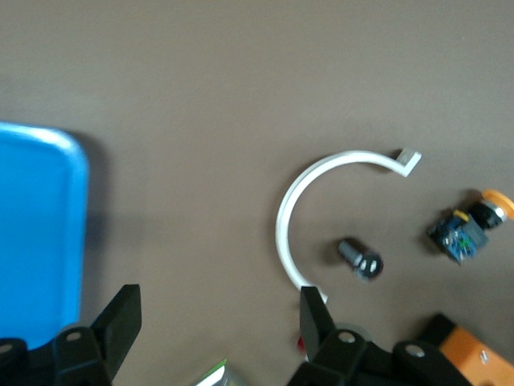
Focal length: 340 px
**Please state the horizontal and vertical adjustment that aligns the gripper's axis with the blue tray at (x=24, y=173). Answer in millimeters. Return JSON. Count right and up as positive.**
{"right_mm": -205, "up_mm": 58}

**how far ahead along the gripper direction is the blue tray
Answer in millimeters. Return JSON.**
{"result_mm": 171}

